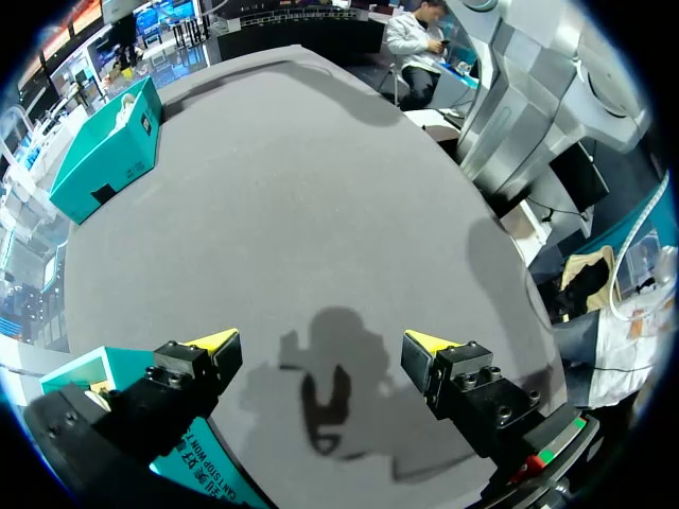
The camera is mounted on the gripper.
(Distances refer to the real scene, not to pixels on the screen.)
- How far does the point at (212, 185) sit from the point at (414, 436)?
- 20.4 in
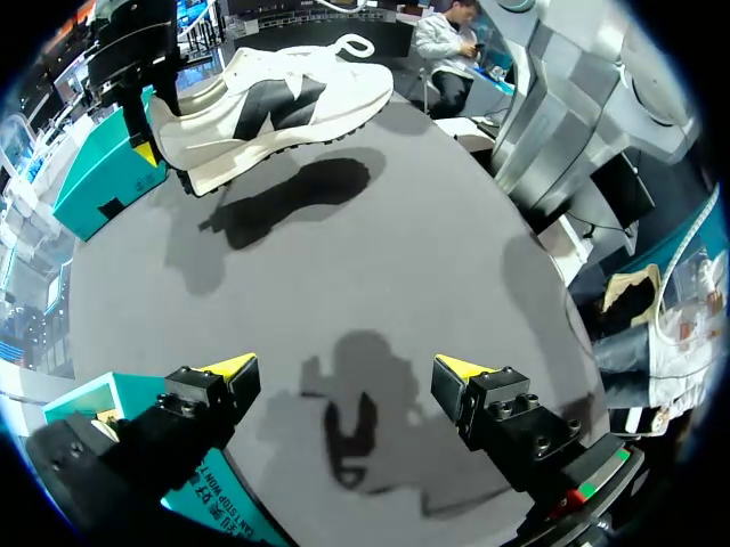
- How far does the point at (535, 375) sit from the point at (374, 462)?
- 10.5 in
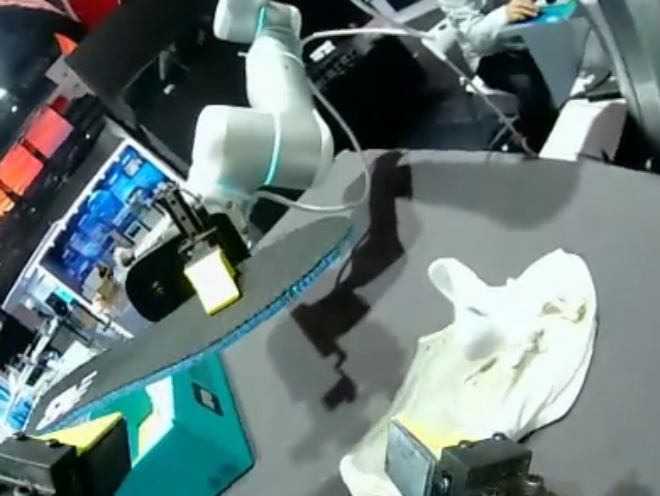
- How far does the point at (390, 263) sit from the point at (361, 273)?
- 2.2 in
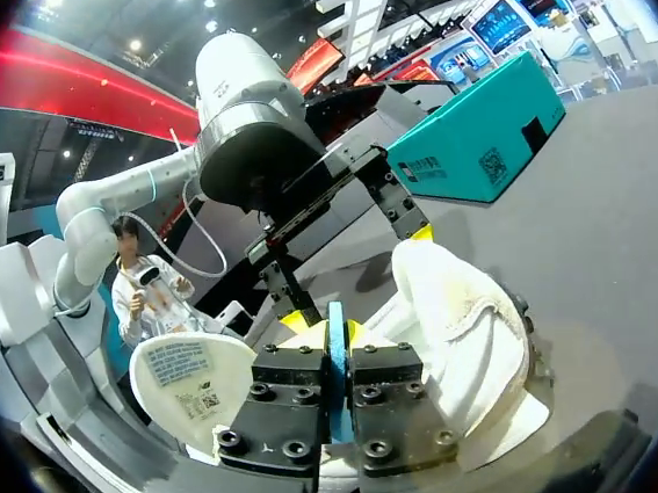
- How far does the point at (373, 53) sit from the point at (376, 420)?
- 309.7 in
